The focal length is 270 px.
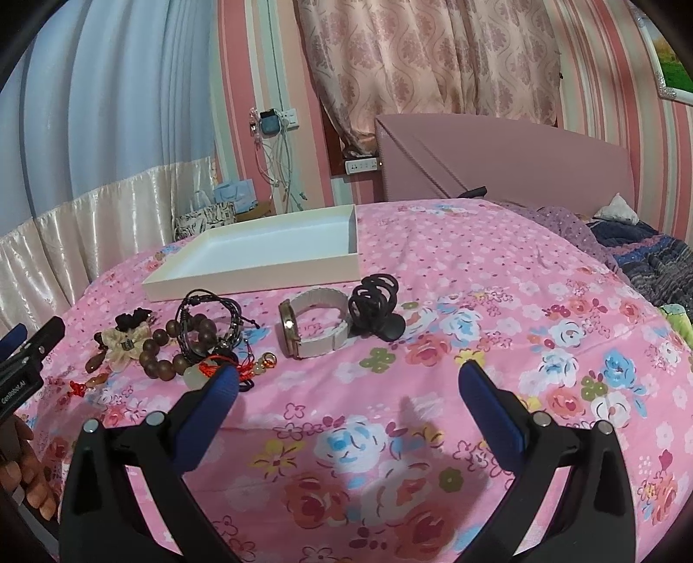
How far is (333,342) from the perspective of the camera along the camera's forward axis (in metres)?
0.21

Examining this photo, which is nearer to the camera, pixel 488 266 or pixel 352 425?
pixel 352 425

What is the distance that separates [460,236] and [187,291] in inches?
15.74

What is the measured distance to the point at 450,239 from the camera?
0.37 metres

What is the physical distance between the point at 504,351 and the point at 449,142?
44.44 inches

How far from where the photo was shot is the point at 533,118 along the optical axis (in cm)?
97.5

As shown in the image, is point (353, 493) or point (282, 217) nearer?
point (353, 493)

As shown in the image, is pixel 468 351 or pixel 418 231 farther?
pixel 418 231

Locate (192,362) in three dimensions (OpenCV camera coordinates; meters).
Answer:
(-0.138, 0.069, 0.200)

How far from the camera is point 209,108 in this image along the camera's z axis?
37.39 inches

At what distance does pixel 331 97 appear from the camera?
93.4 cm

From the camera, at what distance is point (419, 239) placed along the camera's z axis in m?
0.37

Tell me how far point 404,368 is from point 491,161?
1234mm

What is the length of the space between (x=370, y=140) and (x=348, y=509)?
49.94 inches

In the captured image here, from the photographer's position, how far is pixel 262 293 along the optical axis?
0.31m

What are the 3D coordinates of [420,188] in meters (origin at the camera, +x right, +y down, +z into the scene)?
(0.315, -0.412, 1.070)

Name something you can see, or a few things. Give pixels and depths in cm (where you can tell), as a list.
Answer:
- wooden bead bracelet (178, 347)
- shallow white box (243, 284): 31.3 cm
- cream scrunchie (124, 342): 21.7 cm
- watch (310, 327): 24.3 cm
- bedspread (477, 303): 23.4 cm
- pink headboard (498, 160): 102.3 cm

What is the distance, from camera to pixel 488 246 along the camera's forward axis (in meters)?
0.33
